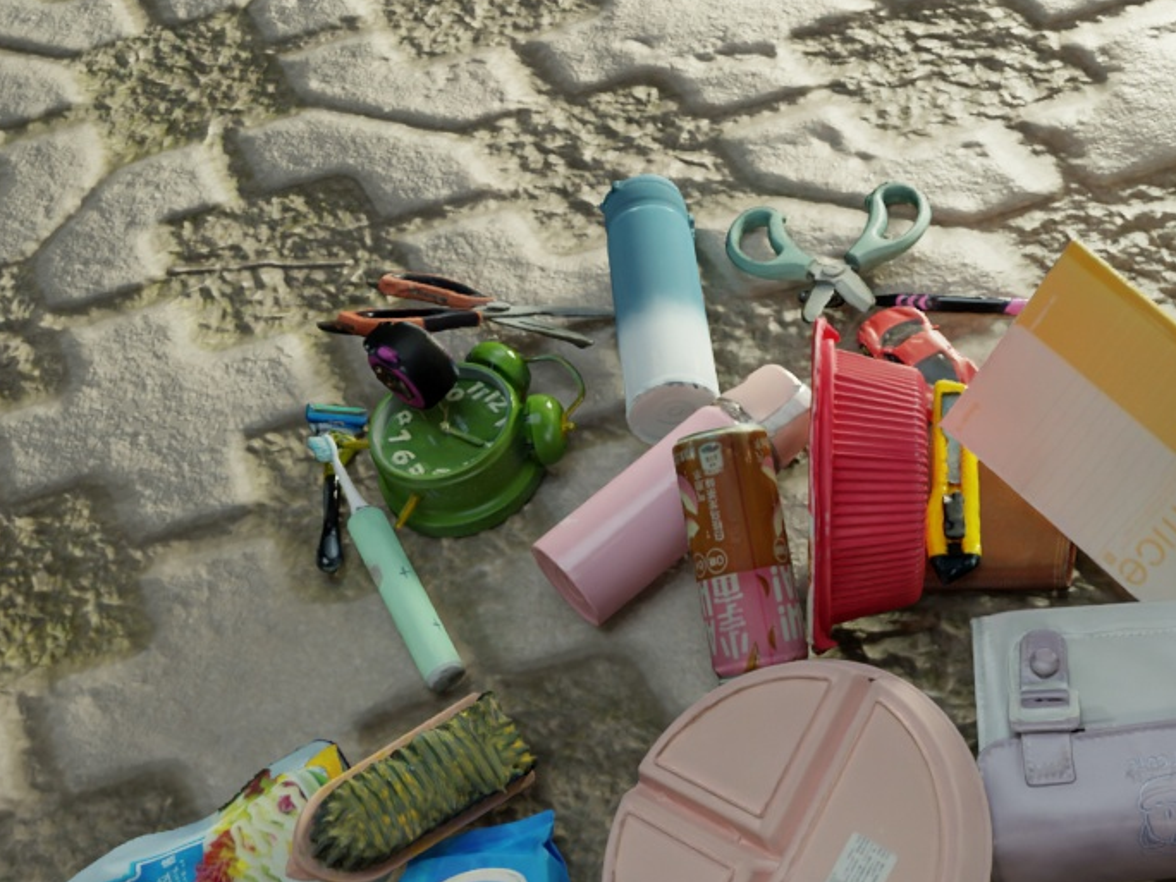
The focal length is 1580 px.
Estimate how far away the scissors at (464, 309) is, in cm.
112.0
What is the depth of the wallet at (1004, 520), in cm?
96.8
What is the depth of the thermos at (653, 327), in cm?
109.6
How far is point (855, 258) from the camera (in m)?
1.101
